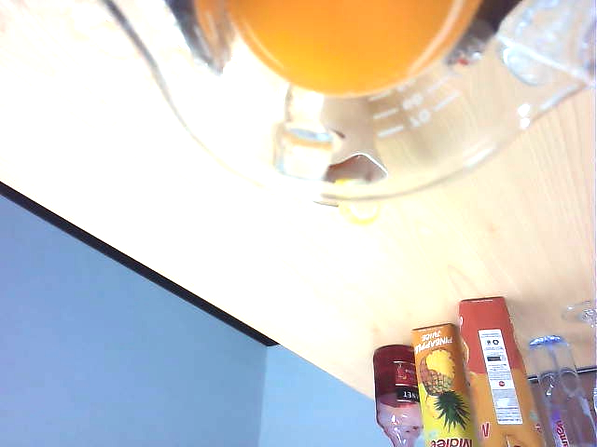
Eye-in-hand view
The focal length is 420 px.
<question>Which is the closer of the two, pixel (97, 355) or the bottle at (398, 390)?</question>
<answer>bottle at (398, 390)</answer>
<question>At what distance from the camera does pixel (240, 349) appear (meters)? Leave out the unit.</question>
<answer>2.53</answer>
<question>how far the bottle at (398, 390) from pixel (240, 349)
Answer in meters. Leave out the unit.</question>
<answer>1.88</answer>
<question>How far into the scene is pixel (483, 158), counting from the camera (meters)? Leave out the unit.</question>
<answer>0.44</answer>
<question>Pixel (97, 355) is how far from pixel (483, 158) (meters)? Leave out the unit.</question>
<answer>1.73</answer>
